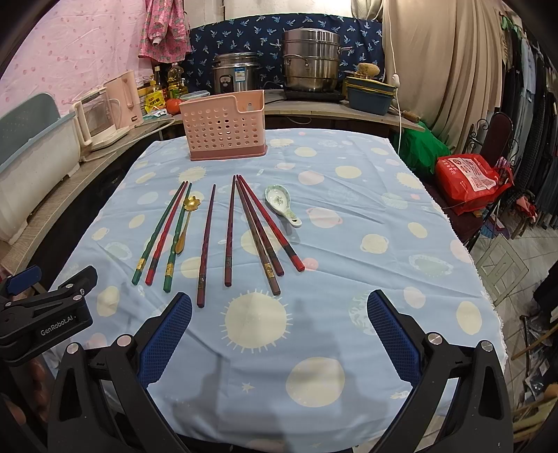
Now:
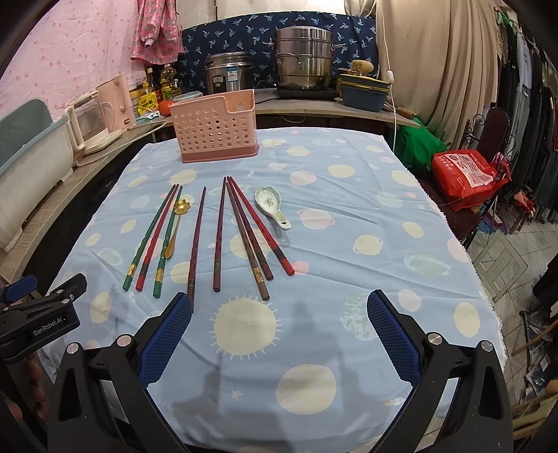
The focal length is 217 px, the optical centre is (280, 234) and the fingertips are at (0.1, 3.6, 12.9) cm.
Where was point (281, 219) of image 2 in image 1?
[292, 217]
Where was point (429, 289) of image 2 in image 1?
[433, 287]
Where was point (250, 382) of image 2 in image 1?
[260, 375]
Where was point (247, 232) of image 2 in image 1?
[258, 229]
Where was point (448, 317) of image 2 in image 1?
[450, 315]
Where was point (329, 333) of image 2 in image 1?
[337, 328]
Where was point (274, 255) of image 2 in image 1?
[284, 252]
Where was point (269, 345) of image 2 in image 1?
[280, 338]
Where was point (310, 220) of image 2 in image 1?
[318, 219]
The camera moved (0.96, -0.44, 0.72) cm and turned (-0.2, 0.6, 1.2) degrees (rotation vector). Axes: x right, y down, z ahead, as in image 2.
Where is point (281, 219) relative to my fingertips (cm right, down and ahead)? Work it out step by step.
Match in image 1: (292, 217)
Lens distortion: small
Corrected for the turn = (292, 217) rotated by (0.2, -0.6, -1.2) degrees = (289, 216)
Shift in x = 289 − 281 = 8 px, too small to triangulate
Depth ≈ 27.6 cm
Right of the camera = (x − centre x) × depth ÷ focal length = (281 − 280) × 27.6 ÷ 217 = 0.1 cm
Down from the camera = (y − centre y) × depth ÷ focal length = (219 − 234) × 27.6 ÷ 217 = -1.9 cm
From the fingertips = (right, down, depth) − fingertips = (0.1, -1.9, 27.6) − (0.1, 3.6, 12.9) = (0.0, -5.5, 14.7) cm
Between the fingers? no
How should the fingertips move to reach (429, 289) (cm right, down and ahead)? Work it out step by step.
Match in image 1: (433, 287)
Lens distortion: too large to triangulate
Depth ≈ 20.5 cm
Right of the camera ≈ 17.6 cm
Down from the camera ≈ 6.5 cm
From the fingertips = (right, down, depth) − fingertips = (17.6, 6.5, 20.5) − (0.1, 3.6, 12.9) = (17.5, 2.9, 7.6) cm
Between the fingers? no
